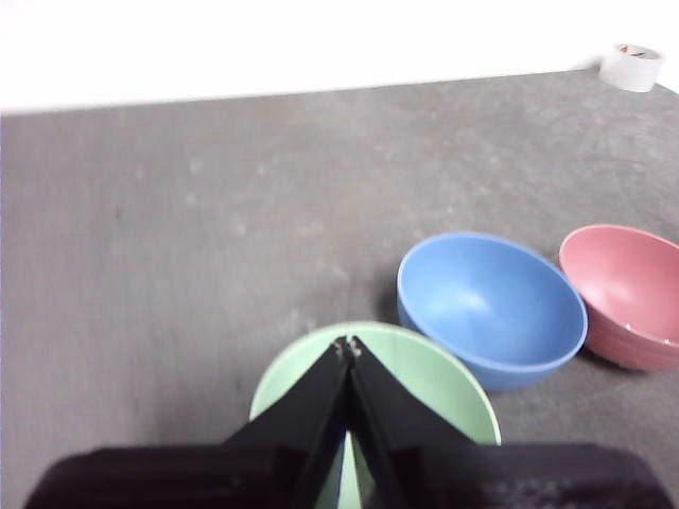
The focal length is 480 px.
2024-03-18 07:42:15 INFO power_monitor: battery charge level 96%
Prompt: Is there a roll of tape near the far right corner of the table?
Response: Yes, there is.

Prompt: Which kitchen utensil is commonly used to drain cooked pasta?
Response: A colander

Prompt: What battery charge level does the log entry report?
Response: The log entry reports a battery charge level of 96%.

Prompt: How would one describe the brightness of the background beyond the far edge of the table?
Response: The background is very bright and appears overexposed to plain white.

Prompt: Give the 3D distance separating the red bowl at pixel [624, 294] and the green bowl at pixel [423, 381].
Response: approx. 265 mm

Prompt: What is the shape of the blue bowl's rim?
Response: Round

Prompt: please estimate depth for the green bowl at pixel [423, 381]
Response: approx. 344 mm

